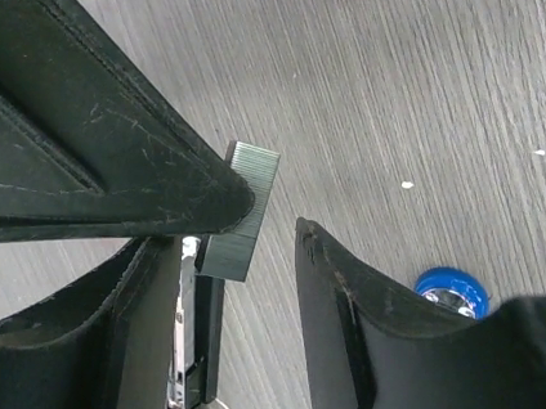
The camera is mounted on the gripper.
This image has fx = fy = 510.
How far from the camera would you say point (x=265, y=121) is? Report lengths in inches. 11.3
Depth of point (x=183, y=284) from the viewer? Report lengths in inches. 12.9
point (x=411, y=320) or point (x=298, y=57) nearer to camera point (x=411, y=320)
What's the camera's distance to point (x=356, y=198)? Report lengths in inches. 11.0
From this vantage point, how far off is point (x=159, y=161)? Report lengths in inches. 4.3
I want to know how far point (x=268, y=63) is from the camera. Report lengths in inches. 10.7
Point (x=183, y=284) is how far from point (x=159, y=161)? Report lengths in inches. 9.0
